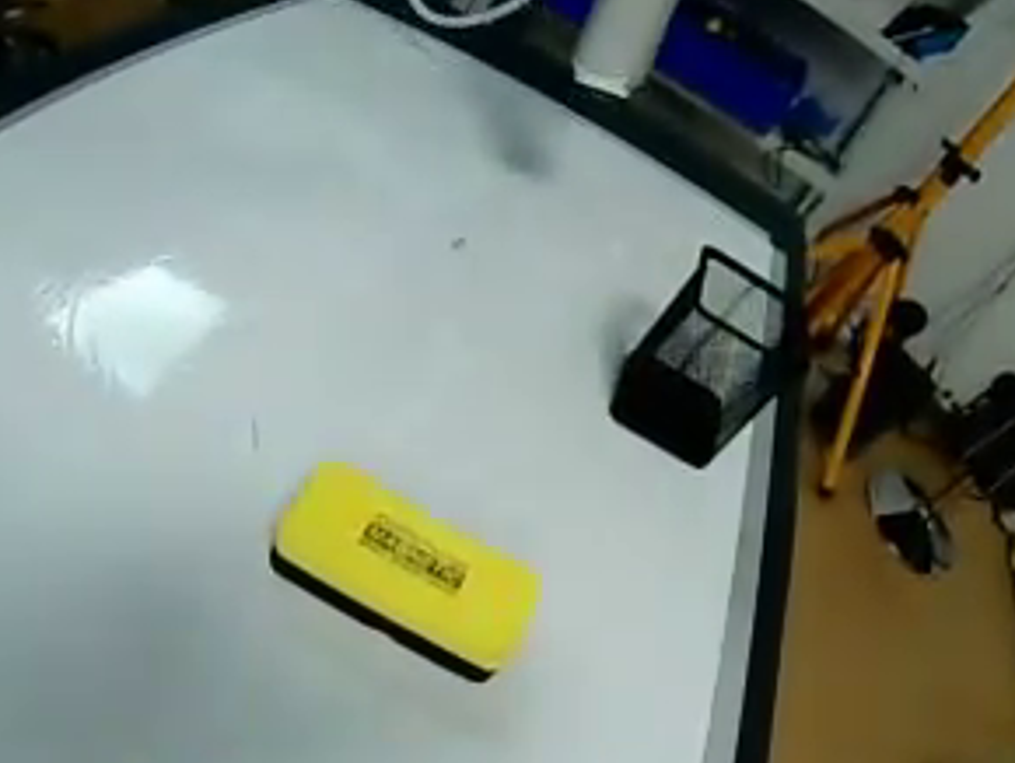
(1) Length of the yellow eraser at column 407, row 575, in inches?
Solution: My estimate is 4.4 inches.
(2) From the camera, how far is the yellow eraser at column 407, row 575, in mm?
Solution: 289 millimeters.
